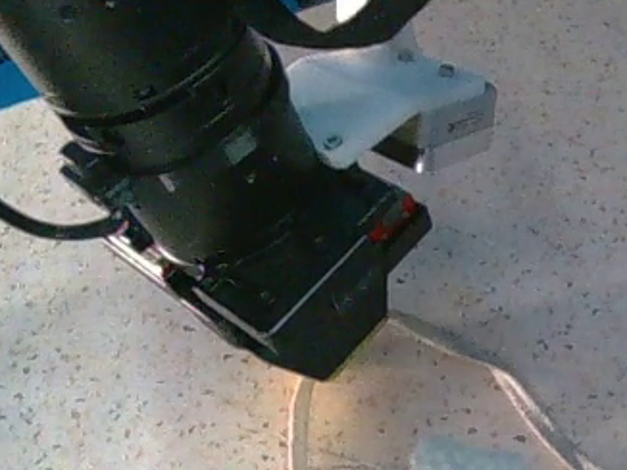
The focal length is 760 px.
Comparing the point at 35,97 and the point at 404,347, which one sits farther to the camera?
the point at 35,97

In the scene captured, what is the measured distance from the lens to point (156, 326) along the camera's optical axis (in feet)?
1.168

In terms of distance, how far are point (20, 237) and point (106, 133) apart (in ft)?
0.819

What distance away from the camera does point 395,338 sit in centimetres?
31.6

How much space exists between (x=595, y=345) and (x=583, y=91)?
149 mm

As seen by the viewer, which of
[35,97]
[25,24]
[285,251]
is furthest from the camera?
[35,97]

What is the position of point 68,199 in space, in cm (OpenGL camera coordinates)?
(-12.7, 1.7, -42.6)

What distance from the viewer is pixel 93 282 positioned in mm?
384

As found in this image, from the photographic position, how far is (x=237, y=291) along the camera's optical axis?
0.223 metres

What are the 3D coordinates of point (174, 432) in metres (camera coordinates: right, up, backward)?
(-0.057, -0.082, -0.318)

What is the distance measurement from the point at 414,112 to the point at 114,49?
10.6 cm

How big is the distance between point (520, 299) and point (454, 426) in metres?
0.064

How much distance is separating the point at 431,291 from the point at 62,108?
183 mm

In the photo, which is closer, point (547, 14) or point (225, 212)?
point (225, 212)

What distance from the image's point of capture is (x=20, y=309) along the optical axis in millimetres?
386

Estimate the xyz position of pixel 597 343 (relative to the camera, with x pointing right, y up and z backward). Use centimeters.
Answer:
(11.3, -4.3, -28.7)

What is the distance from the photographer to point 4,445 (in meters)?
0.338

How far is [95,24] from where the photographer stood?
0.559 ft

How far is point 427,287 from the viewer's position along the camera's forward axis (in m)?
0.327

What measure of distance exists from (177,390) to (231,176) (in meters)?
0.152

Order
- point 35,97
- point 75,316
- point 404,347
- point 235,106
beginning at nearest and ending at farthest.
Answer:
point 235,106 → point 404,347 → point 75,316 → point 35,97

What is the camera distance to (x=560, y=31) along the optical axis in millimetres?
408

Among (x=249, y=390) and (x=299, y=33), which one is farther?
(x=249, y=390)
